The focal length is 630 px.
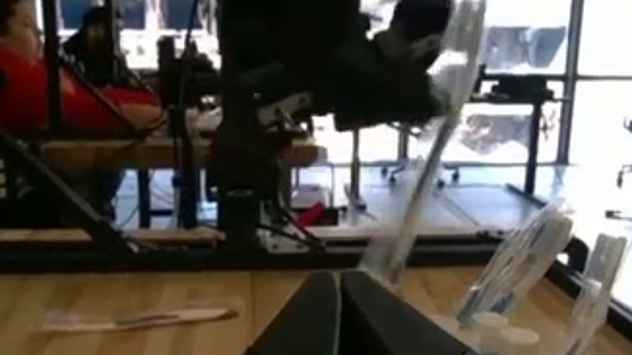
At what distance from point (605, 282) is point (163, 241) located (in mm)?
553

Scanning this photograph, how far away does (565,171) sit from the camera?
4.584 meters

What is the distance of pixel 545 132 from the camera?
442.7cm

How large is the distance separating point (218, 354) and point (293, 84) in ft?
0.863

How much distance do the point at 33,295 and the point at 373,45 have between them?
18.39 inches

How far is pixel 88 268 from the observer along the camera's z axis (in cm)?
74.0

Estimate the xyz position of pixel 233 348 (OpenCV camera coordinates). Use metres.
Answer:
(-0.074, 0.153, 0.560)

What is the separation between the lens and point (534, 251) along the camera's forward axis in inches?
15.74

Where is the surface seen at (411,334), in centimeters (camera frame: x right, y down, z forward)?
(1.2, 2.0, 8.0)

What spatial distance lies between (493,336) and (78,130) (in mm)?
1641

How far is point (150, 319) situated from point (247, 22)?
1.012 ft

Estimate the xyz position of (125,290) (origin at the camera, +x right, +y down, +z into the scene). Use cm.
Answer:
(-21.2, 12.5, 68.8)

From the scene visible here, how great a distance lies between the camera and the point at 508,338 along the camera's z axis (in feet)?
1.237

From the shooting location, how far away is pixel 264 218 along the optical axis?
779 mm

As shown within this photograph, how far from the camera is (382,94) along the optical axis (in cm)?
41.1

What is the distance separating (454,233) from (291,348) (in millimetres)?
813

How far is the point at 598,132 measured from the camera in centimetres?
449.2

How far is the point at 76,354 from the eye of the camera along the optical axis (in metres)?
0.538
